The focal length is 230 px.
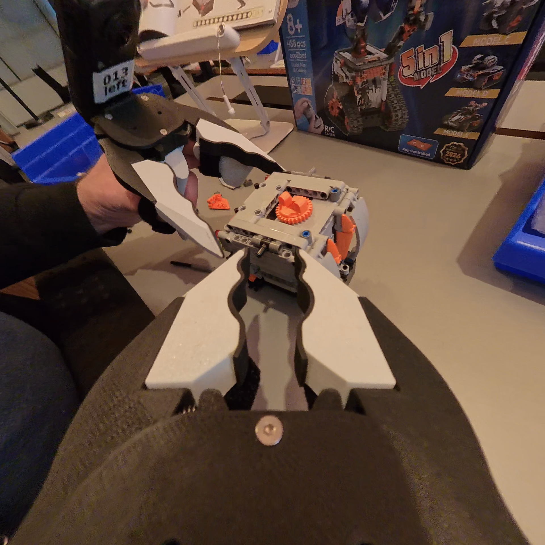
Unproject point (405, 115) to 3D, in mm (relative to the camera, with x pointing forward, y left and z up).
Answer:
(309, -180, 213)

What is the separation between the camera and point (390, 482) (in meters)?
0.043

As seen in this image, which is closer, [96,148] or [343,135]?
[343,135]

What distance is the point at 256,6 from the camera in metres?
0.286

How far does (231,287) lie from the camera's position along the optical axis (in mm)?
98

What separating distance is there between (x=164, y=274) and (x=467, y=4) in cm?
42.6

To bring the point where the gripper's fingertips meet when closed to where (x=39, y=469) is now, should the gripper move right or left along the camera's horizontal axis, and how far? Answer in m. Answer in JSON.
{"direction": "left", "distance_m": 0.158}

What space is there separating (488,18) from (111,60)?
0.322m

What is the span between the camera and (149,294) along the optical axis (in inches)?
11.92

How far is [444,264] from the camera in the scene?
0.769ft

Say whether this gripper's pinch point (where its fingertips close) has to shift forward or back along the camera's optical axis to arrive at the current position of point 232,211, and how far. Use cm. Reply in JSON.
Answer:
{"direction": "forward", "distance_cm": 21.3}

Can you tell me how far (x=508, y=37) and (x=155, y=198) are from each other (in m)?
0.342

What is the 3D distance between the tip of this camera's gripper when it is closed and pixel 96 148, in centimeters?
71.4

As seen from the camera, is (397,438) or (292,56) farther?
(292,56)

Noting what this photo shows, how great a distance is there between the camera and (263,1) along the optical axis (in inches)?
11.08

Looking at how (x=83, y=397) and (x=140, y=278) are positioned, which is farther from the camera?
(x=140, y=278)

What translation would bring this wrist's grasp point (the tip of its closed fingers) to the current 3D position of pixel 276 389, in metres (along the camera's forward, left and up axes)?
(0.051, -0.003, -0.119)

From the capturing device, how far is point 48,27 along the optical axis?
14.524 ft

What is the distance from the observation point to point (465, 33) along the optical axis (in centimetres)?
22.2

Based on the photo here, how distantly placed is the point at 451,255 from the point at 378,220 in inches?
3.45

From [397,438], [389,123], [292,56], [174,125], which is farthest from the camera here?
[292,56]

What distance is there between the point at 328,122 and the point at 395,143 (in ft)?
0.423

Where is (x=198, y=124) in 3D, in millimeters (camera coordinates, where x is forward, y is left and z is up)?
(221, 71, 143)

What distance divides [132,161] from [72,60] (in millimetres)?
67

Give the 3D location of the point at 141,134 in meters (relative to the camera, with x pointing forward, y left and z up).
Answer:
(0.193, 0.111, 0.117)

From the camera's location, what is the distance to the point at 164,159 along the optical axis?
0.209 m

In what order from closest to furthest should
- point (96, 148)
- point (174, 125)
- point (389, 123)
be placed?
1. point (174, 125)
2. point (389, 123)
3. point (96, 148)
